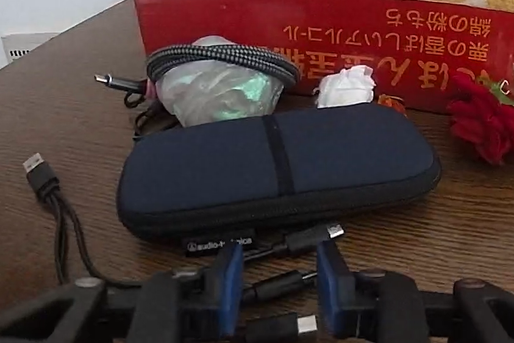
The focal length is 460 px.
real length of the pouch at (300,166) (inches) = 5
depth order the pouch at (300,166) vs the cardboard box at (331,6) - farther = cardboard box
